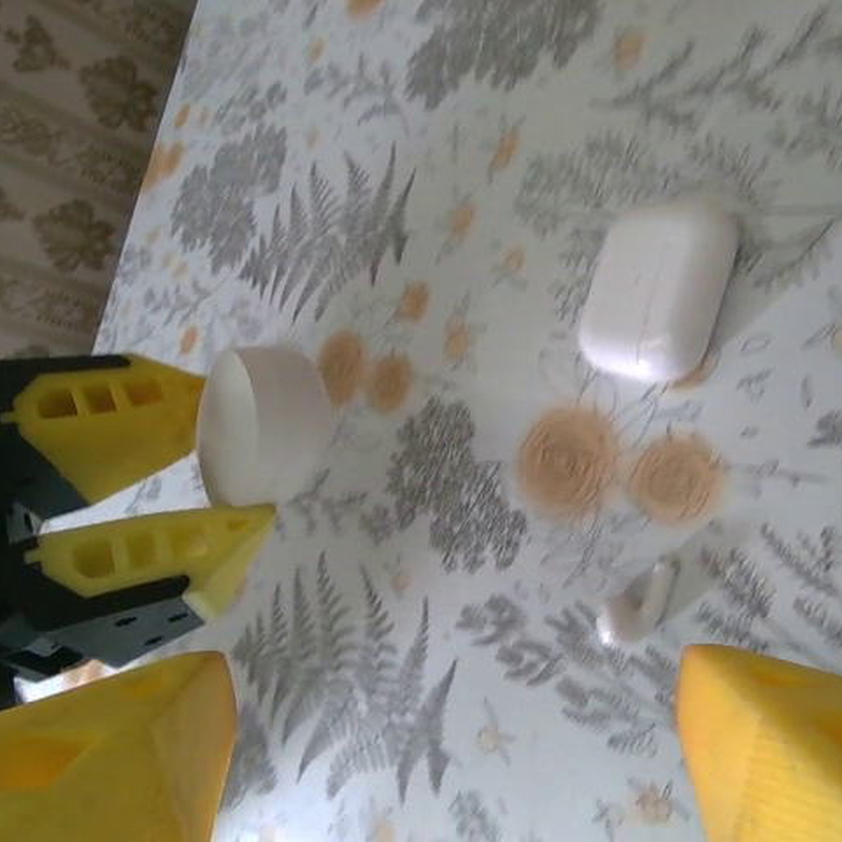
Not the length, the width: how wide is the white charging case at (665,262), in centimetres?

4.1 centimetres.

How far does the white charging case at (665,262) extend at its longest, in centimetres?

5.8 centimetres.

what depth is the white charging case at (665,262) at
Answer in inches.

8.3 inches.

